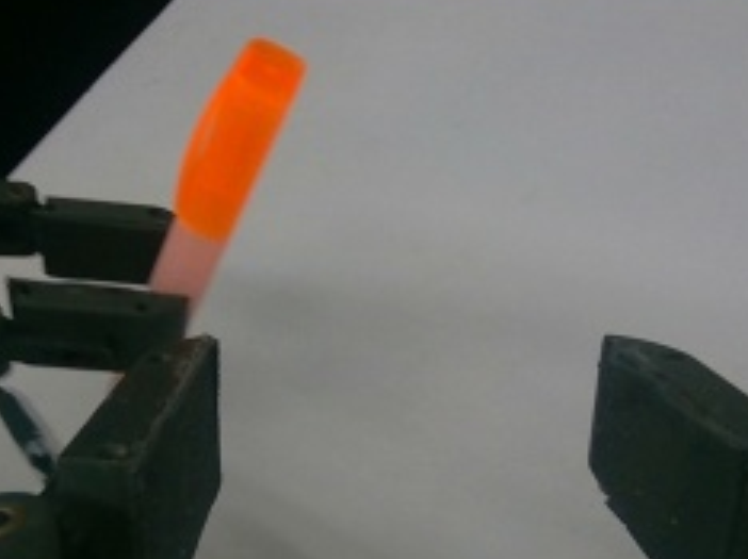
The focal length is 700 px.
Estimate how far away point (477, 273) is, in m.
0.268
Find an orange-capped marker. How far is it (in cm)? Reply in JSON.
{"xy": [228, 145], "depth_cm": 15.0}
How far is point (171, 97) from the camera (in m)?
0.456
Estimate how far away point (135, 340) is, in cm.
16.7
